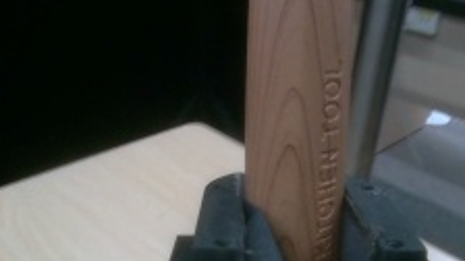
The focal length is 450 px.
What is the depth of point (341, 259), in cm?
9.2
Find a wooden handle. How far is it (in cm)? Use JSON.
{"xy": [299, 30], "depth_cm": 7.9}
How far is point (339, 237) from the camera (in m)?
0.093
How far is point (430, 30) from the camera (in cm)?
154.2
